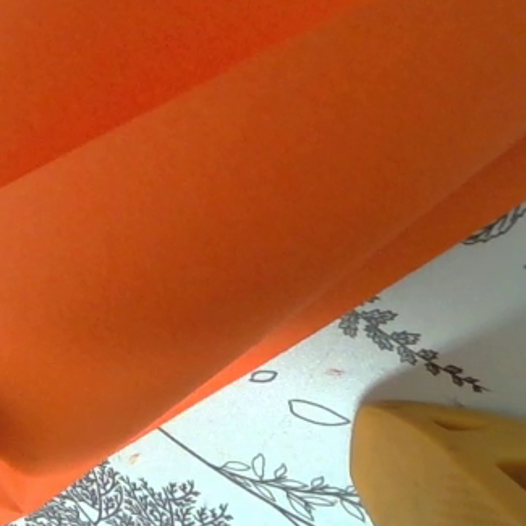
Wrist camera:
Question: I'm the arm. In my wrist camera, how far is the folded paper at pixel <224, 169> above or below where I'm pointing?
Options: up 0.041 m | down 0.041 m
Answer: up 0.041 m

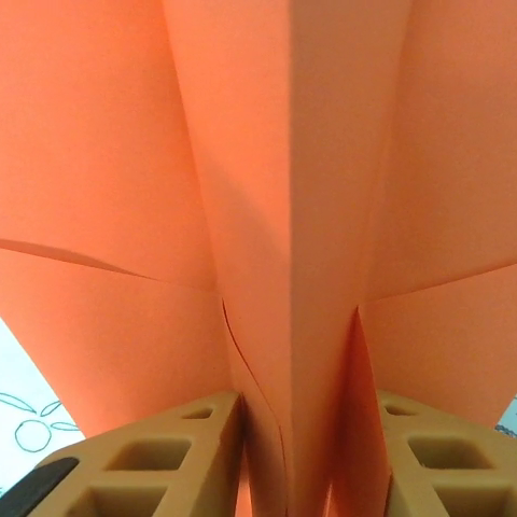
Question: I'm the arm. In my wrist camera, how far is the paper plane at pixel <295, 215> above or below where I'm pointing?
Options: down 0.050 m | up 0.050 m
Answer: up 0.050 m

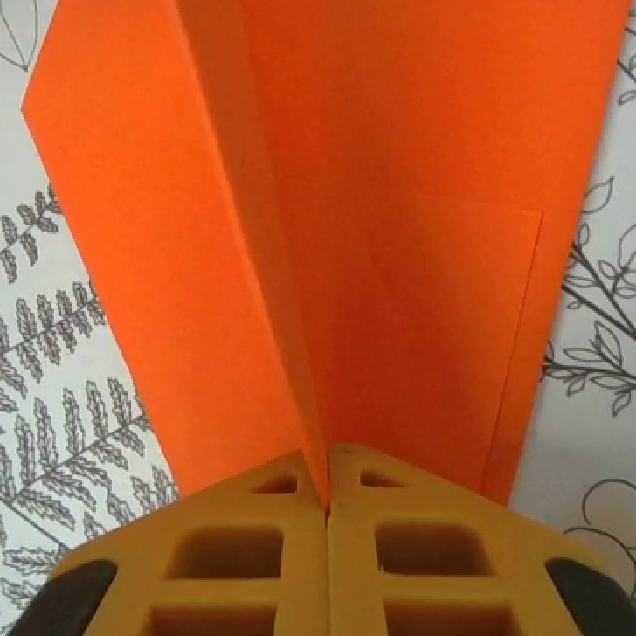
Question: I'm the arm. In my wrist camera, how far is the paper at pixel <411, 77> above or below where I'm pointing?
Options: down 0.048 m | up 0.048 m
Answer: up 0.048 m

